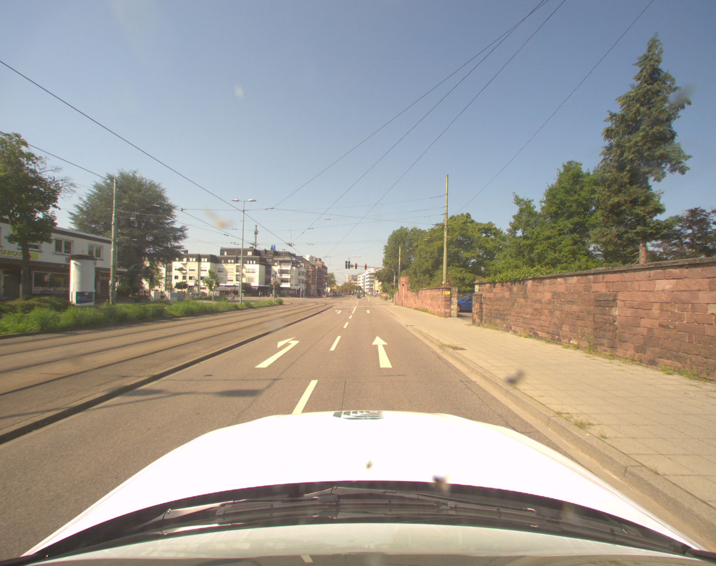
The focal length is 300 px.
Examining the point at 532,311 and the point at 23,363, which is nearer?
the point at 23,363

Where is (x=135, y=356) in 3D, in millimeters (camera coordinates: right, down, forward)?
(-5523, 1801, 7401)

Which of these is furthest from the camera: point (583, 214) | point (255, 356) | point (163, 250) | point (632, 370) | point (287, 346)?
point (163, 250)

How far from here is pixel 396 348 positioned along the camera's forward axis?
28.4 feet

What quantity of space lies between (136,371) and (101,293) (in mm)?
39734

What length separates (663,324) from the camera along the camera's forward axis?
560 centimetres

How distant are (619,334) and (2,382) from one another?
1186cm

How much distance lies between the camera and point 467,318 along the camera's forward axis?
19.0 m

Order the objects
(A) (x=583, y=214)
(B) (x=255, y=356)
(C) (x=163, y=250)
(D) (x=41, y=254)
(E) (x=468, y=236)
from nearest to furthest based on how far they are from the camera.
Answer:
(B) (x=255, y=356)
(D) (x=41, y=254)
(A) (x=583, y=214)
(E) (x=468, y=236)
(C) (x=163, y=250)

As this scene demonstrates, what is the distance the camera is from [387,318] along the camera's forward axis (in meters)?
19.9

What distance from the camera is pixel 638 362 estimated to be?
604 cm

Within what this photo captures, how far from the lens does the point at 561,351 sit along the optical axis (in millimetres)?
7617

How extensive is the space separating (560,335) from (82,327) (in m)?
16.3

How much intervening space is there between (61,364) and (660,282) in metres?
12.2

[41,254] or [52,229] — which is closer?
[52,229]

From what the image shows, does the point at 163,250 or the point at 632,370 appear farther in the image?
the point at 163,250

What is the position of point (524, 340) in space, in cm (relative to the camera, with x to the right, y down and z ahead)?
(514, 177, 945)

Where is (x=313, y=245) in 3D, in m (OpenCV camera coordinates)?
(-3.73, -3.06, 25.41)

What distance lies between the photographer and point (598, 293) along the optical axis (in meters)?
7.16

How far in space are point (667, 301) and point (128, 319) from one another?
18.1 metres

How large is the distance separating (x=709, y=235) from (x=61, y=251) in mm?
73654

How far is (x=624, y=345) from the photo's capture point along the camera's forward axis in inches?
252

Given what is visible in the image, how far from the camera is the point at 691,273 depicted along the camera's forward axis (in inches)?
203
